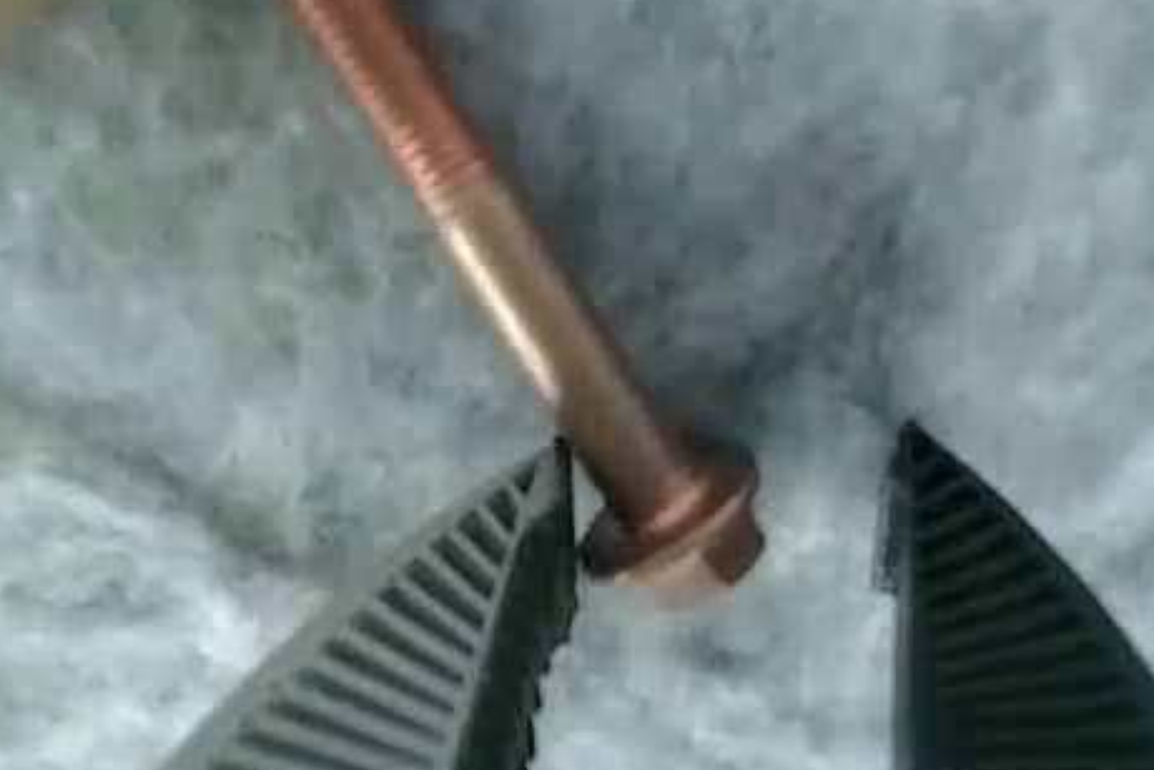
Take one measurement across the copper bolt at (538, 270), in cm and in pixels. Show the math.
Real size ≈ 6.3 cm
Edges: (400, 13), (711, 590)
Size in pixels = √((711 - 400)² + (590 - 13)²) = 655 px
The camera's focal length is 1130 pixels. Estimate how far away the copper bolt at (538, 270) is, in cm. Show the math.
Depth = focal length · real size / size in pixels = 1130 · 6.3 / 655 = 10.9 cm
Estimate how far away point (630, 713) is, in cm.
14.0
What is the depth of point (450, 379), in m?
0.121
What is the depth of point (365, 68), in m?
0.101
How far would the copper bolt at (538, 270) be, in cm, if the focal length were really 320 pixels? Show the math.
Depth = focal length · real size / size in pixels = 320 · 6.3 / 655 = 3.1 cm
